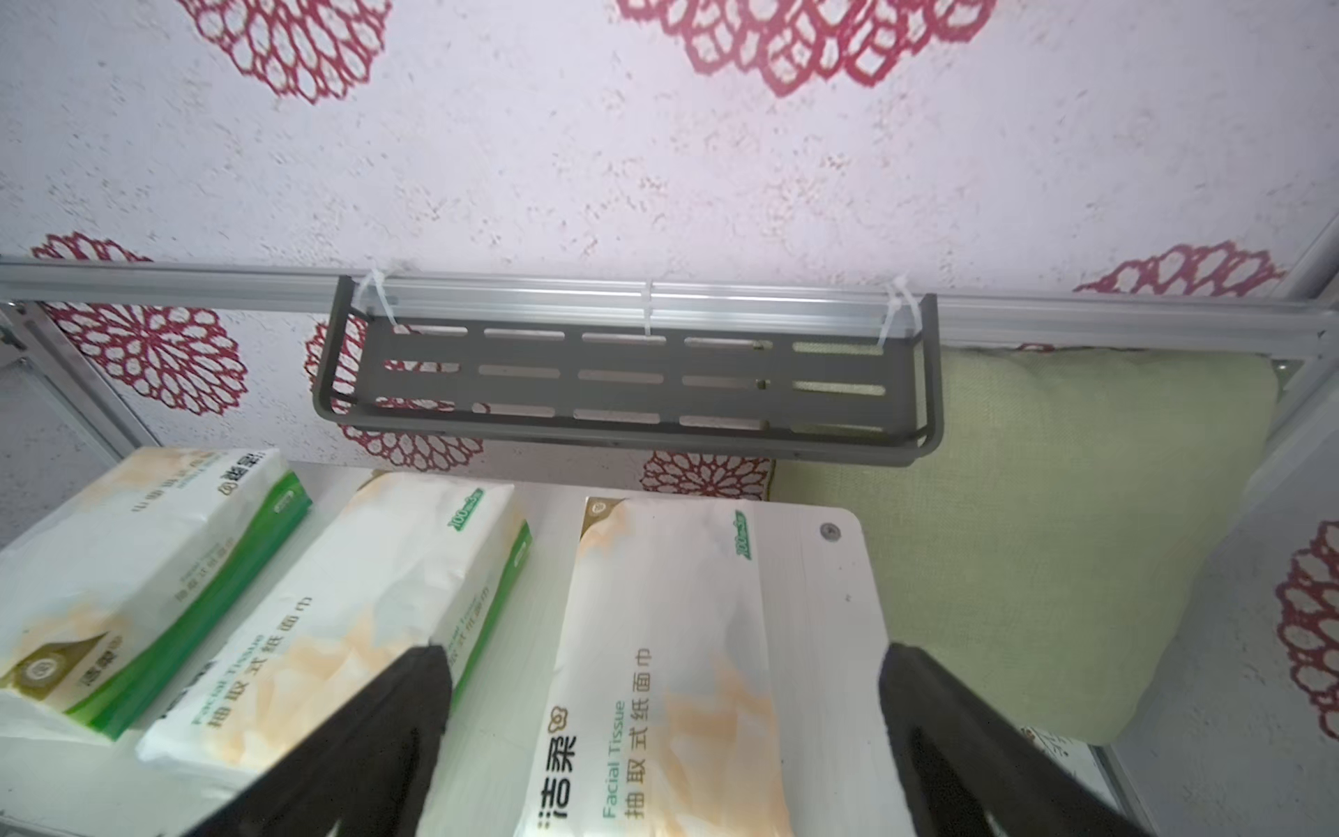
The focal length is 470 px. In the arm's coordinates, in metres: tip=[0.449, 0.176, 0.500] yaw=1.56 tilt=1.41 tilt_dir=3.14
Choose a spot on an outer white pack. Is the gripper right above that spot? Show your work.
Outer white pack: at (657, 754)
Spot straight below the gripper: (682, 819)
Gap right in the image ≈ -0.007 m
Gap up in the image ≈ 0.016 m
Image right, in the arm's axes = (cos(yaw), sin(yaw)) = (cos(1.56), sin(1.56)) = (0.011, 1.000)
Image up, in the arm's axes = (-sin(yaw), cos(yaw)) = (-1.000, 0.011)
Move = gap right × image right + gap up × image up = -0.007 × (0.011, 1.000) + 0.016 × (-1.000, 0.011) = (-0.016, -0.007) m
Target = tip + move = (0.449, 0.176) + (-0.016, -0.007) = (0.433, 0.169) m
Distance to move = √((-0.016)² + (-0.007)²) = 0.017 m
Lined up (within 0.02 m)? 0.017 < 0.02, so yes
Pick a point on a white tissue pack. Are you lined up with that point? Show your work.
White tissue pack: at (123, 577)
Spot straight below the gripper: (682, 819)
Gap right in the image ≈ -0.258 m
Gap up in the image ≈ 0.084 m
Image right, in the arm's axes = (cos(yaw), sin(yaw)) = (cos(1.56), sin(1.56)) = (0.011, 1.000)
Image up, in the arm's axes = (-sin(yaw), cos(yaw)) = (-1.000, 0.011)
Move = gap right × image right + gap up × image up = -0.258 × (0.011, 1.000) + 0.084 × (-1.000, 0.011) = (-0.087, -0.257) m
Target = tip + move = (0.449, 0.176) + (-0.087, -0.257) = (0.362, -0.081) m
Distance to move = √((-0.087)² + (-0.257)²) = 0.271 m
Lined up (within 0.02 m)? 0.271 ≥ 0.02, so no
